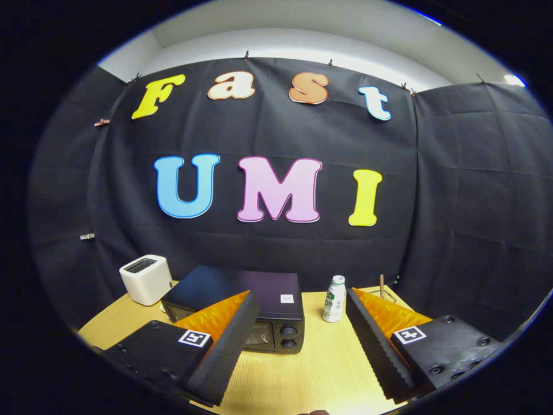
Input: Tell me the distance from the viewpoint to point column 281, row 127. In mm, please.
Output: 828 mm
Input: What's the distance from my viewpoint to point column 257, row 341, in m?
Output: 0.354 m
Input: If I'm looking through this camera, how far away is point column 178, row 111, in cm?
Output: 77.8 cm
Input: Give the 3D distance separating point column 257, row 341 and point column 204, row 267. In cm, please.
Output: 30.3 cm
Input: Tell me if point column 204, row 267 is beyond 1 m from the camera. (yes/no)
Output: No
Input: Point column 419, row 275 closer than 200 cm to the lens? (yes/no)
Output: Yes
